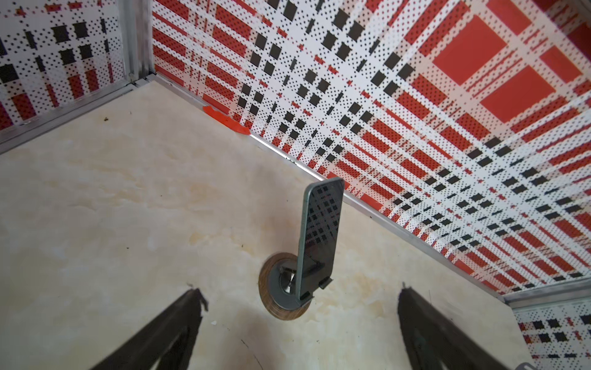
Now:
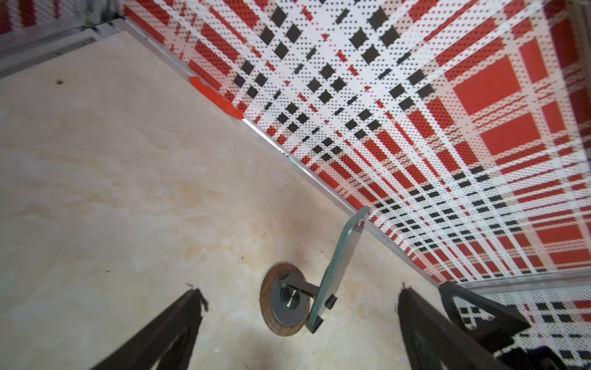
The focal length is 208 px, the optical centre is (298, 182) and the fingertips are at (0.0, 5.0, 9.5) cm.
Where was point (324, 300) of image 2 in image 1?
[306, 274]
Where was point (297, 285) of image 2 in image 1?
[291, 267]
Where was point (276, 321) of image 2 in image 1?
[274, 304]
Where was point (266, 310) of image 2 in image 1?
[263, 292]
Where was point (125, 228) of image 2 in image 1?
[143, 217]
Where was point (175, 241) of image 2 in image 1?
[183, 229]
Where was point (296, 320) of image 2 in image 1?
[296, 305]
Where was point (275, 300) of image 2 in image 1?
[273, 284]
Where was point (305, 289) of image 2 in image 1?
[295, 268]
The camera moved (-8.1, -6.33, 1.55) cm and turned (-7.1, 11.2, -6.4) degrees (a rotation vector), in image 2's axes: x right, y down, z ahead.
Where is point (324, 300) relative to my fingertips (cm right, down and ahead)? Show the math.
Match in image 1: (306, 274)
Lens distortion: small
Without the rotation = (306, 274) rotated by (7.1, -11.2, 6.4) degrees = (257, 244)
Shift in x = 257 - 324 = -67 px
Pixels from centre = 257 - 298 = -41 px
Depth = (focal length * move right - pixels from centre * move ahead) / shift = (208 * (-8.1) - (-41) * 1.55) / (-67) = (-1684.8 - (-63.55)) / (-67) = -1621.25 / (-67) = 24.2 cm
Right of the camera: about 3.1 cm
Down from the camera: about 12.8 cm
Offset = (right, down, depth) - fingertips = (3.1, 12.8, 24.2) - (0.0, 5.0, 9.5) = (3.1, 7.8, 14.7) cm
Between the fingers? no
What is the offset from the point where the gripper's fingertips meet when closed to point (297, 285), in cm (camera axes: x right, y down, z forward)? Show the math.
Match in image 1: (291, 267)
Lens distortion: small
Without the rotation = (291, 267) rotated by (7.1, -11.2, 6.4) degrees = (243, 237)
Shift in x = 243 - 297 = -54 px
Pixels from centre = 243 - 298 = -55 px
Depth = (focal length * move right - pixels from centre * move ahead) / shift = (208 * (-8.1) - (-55) * 1.55) / (-54) = (-1684.8 - (-85.25)) / (-54) = -1599.55 / (-54) = 29.6 cm
Right of the camera: about -0.1 cm
Down from the camera: about 13.8 cm
Offset = (right, down, depth) - fingertips = (-0.1, 13.8, 29.6) - (0.0, 5.0, 9.5) = (-0.1, 8.8, 20.1) cm
Between the fingers? no
